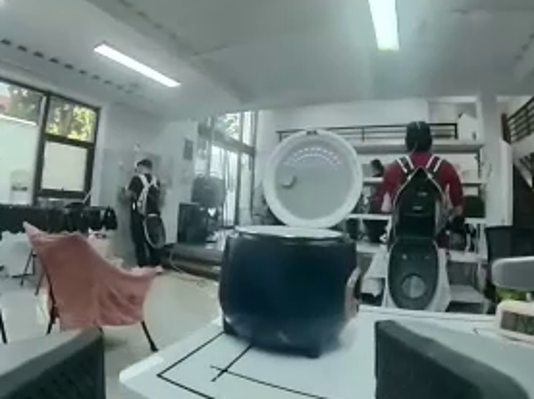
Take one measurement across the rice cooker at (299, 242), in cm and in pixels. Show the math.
True span ≈ 24.1 cm
Edge pixels: (229, 237), (354, 246)
Span in pixels = √((354 − 229)² + (246 − 237)²) = 125 px
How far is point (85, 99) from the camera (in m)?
4.038
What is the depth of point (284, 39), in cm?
293.6
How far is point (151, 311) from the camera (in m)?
2.594
